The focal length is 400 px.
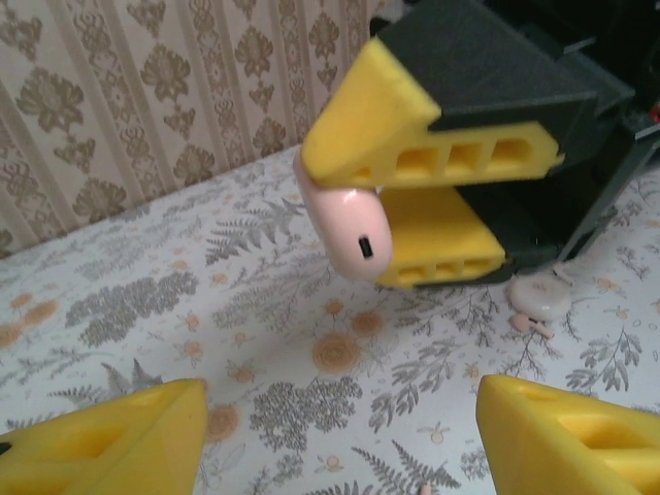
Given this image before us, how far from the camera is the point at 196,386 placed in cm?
8.9

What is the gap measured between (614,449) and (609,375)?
29.4 cm

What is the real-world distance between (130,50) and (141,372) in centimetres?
40.1

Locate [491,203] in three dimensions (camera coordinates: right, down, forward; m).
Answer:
(0.064, -0.018, 0.162)

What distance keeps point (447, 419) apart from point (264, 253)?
0.265 meters

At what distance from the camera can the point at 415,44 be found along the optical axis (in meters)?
0.096

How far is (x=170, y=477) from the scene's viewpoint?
77 mm

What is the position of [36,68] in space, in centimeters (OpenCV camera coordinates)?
(-33.4, -20.2, 44.8)

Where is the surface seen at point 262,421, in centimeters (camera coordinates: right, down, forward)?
(-5.2, 12.8, 29.5)

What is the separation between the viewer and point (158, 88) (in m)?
0.540

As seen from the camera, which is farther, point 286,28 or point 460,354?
point 286,28

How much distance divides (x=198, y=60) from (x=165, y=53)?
46mm

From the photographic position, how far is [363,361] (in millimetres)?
331

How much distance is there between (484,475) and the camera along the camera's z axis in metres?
0.253

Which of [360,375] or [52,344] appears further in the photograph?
[52,344]

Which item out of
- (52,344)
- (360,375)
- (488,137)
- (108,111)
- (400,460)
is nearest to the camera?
(488,137)

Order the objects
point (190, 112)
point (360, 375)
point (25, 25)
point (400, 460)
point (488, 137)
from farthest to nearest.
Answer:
point (190, 112)
point (25, 25)
point (360, 375)
point (400, 460)
point (488, 137)

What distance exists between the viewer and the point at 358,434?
28.1 cm

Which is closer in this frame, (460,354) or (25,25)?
(460,354)

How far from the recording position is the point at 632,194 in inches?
19.86

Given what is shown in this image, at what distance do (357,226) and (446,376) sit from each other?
9.53 inches

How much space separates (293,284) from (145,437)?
34.8cm

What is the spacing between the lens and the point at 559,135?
94 millimetres
